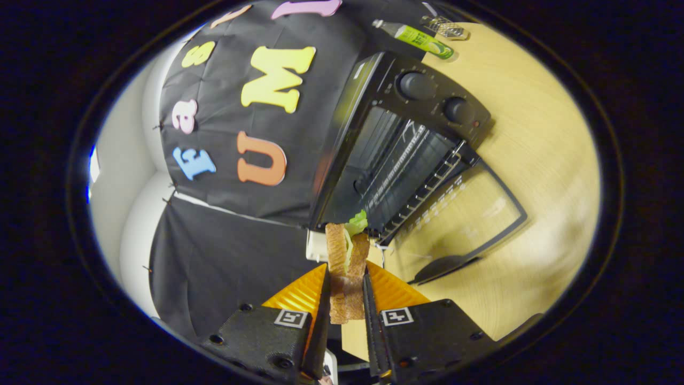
Operator: how far away is point (430, 295) from the camera in this shot
Answer in a sentence.
Robot: That's 22.2 cm.
Operator: between point (465, 120) and point (288, 182) which is further from camera
Answer in a sentence.
Robot: That would be point (288, 182).
Operator: If you measured from the camera, would point (210, 232) or point (225, 271) be closer? Answer in a sentence.
Robot: Point (225, 271) is closer to the camera.
Operator: what is distance of point (461, 127) to the camera
Answer in a sentence.
Robot: The camera is 16.4 cm from point (461, 127).
Operator: Please tell me the depth of point (278, 182) as seen from the camera. Tell me briefly.
Robot: 80.2 cm or so.
Operator: Point (225, 271) to point (430, 295), how far? Tell me briefly.
Robot: About 97.8 cm, straight-line.
